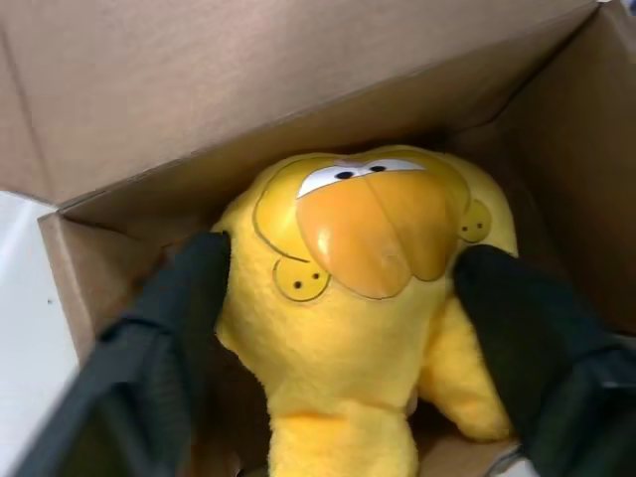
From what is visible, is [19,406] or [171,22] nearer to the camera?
[171,22]

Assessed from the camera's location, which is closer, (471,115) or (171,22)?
(171,22)

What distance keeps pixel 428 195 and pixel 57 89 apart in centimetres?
9.3

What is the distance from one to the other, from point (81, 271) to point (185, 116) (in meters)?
0.043

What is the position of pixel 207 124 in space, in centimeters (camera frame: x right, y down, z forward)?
(-2.5, -2.6, 9.0)

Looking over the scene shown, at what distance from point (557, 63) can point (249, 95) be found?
8.3 centimetres

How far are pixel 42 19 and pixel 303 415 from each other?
11.7 centimetres

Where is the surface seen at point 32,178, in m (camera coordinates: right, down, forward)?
(-0.065, -0.014, 0.089)

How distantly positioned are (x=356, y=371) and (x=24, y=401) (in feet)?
0.494

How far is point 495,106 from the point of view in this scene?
0.443ft

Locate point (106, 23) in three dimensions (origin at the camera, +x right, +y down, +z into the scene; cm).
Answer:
(-5.1, -5.3, 9.4)

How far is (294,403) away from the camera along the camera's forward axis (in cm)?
9.5

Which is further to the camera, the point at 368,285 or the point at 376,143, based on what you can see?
the point at 376,143

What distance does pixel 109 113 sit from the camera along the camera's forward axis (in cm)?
9.1

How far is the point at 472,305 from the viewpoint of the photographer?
0.302 ft

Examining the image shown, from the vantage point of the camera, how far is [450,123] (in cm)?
13.6

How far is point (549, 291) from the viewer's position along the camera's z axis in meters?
0.074

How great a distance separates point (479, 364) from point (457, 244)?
0.030 meters

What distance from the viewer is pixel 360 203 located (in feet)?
0.300

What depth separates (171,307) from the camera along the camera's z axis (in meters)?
0.071

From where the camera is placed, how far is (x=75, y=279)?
0.087m
